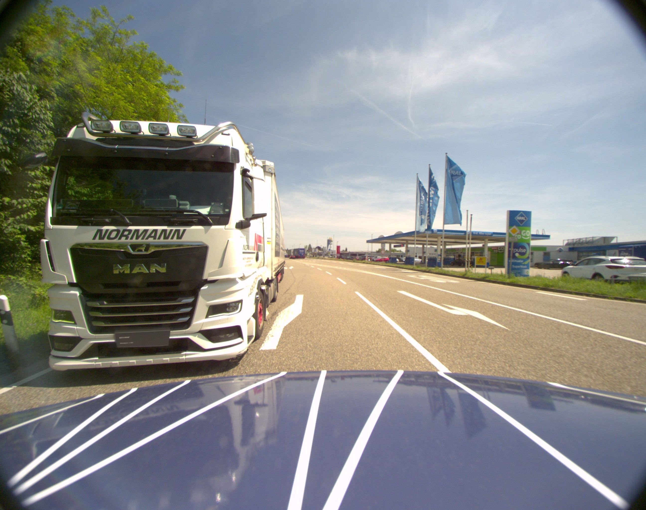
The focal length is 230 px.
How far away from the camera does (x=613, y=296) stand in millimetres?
7690

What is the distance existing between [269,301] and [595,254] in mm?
47361

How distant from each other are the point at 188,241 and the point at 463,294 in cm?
963

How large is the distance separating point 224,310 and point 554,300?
10.8m

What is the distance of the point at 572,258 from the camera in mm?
37977

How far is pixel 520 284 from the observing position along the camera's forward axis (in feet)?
34.9

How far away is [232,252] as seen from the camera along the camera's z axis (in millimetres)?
3030

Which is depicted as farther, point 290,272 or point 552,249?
point 552,249

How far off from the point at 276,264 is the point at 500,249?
5027 centimetres

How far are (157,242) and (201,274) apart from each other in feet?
2.21

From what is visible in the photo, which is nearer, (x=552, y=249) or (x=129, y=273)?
(x=129, y=273)

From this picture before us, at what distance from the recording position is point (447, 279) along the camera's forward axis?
48.3 ft

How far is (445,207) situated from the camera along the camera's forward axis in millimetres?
18913

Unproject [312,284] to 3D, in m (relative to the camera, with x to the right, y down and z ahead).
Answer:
(-0.67, 1.56, 13.21)

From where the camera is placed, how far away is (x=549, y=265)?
36.4 meters

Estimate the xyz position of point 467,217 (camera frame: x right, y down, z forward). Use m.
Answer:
(10.38, -2.87, 16.40)

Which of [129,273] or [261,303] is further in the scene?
[261,303]

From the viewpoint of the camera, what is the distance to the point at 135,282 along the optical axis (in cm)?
284

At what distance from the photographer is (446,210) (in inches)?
743

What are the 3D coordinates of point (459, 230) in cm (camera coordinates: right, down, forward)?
(2000, -395, 3362)

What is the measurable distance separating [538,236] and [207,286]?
48236mm

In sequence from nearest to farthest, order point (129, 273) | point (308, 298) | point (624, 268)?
1. point (129, 273)
2. point (308, 298)
3. point (624, 268)

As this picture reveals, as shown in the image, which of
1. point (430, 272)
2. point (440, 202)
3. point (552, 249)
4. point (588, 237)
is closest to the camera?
point (430, 272)
